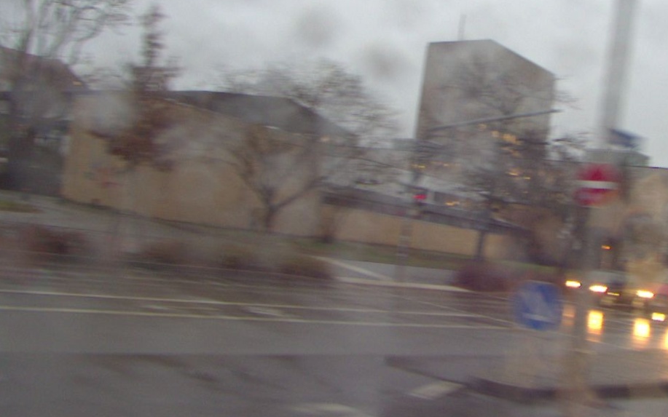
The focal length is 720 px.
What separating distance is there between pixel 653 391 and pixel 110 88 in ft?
49.1

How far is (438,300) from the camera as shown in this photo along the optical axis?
871 cm

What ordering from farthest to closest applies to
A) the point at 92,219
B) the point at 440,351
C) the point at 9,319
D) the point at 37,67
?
1. the point at 37,67
2. the point at 92,219
3. the point at 9,319
4. the point at 440,351

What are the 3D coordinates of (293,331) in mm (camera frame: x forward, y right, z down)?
(10914, -560, 1774)

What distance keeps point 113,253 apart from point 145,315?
393 inches

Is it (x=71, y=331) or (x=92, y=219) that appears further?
(x=92, y=219)

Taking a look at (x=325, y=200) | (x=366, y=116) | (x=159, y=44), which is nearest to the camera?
(x=159, y=44)

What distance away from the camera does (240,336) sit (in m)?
9.96

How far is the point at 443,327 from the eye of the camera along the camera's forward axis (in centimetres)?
860

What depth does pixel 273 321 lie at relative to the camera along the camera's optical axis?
12.0 m

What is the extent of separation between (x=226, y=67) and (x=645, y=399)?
2429 cm

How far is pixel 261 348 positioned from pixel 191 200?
102 ft

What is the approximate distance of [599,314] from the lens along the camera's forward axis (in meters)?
8.14

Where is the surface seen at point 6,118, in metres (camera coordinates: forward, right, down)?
(48.19, -19.47, -5.14)

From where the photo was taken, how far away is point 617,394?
818 cm

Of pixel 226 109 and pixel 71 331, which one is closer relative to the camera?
pixel 71 331

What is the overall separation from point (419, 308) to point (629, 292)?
8.23ft

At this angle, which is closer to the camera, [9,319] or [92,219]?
[9,319]

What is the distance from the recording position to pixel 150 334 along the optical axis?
30.2 ft

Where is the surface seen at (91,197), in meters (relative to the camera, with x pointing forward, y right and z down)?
(41.34, -12.66, -0.48)

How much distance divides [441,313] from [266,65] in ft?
76.9

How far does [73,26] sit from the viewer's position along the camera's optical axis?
151ft

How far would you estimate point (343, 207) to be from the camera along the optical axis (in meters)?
39.8
